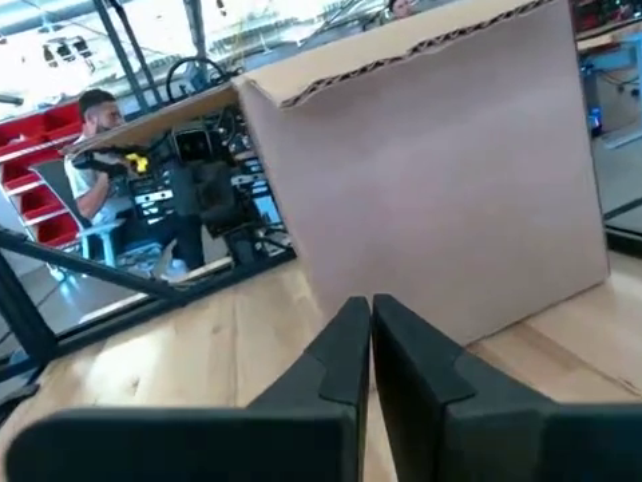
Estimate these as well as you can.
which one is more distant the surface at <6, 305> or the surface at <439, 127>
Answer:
the surface at <6, 305>
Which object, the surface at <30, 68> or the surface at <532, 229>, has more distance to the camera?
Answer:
the surface at <30, 68>
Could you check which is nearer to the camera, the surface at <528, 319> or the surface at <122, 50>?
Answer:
the surface at <528, 319>
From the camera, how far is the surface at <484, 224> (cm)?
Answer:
roughly 33.8 cm
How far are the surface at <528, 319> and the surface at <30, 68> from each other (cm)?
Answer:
roughly 431.4 cm
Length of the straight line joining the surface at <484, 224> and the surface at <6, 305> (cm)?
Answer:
roughly 74.4 cm
